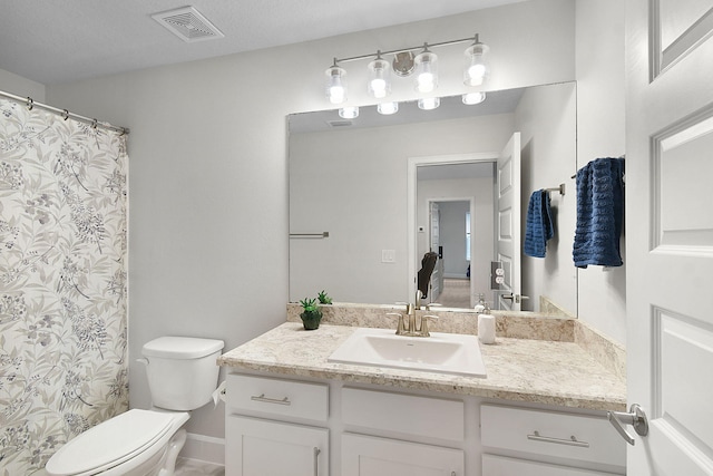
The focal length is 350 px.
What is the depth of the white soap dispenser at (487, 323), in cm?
155.0
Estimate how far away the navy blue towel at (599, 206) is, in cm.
113.8
